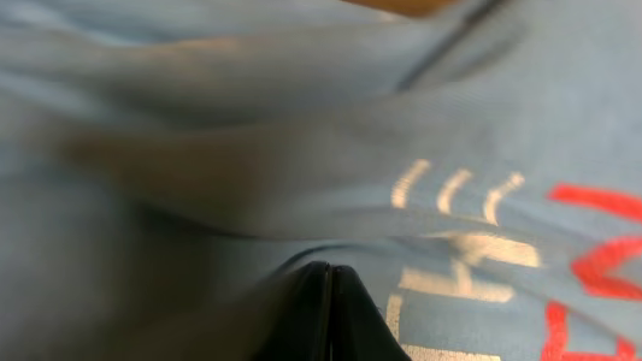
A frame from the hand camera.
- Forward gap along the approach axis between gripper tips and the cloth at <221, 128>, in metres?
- 0.032 m
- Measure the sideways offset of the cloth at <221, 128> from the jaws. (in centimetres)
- left 3.1 cm
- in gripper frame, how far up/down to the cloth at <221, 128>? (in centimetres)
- up 2.7 cm
